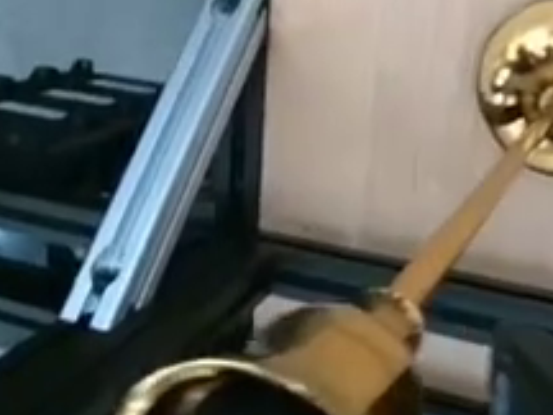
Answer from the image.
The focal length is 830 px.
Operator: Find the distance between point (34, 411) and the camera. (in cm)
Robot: 25.1
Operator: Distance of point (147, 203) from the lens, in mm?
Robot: 294
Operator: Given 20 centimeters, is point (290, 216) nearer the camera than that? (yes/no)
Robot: No.
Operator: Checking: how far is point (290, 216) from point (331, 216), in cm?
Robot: 1.8
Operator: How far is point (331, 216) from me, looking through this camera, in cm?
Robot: 33.1
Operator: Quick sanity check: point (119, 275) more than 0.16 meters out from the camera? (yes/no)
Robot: Yes.
